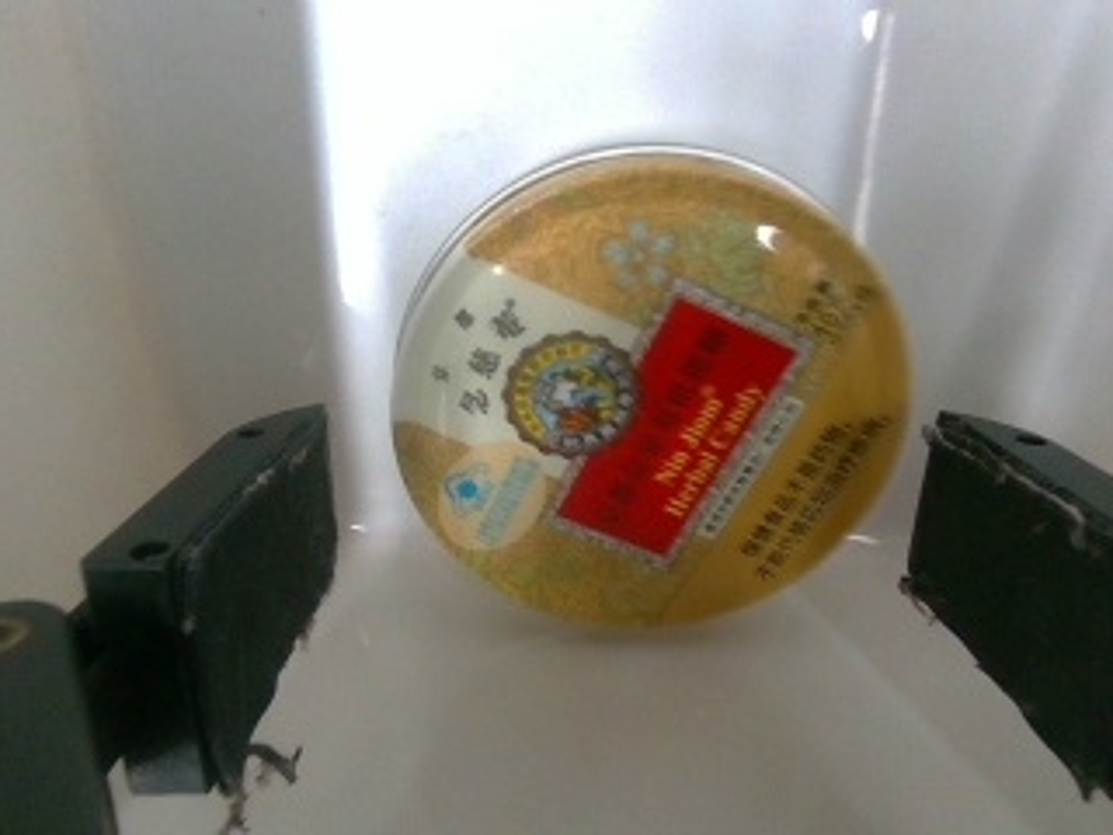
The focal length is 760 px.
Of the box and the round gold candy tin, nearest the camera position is the round gold candy tin.
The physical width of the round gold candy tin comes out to 7 cm.
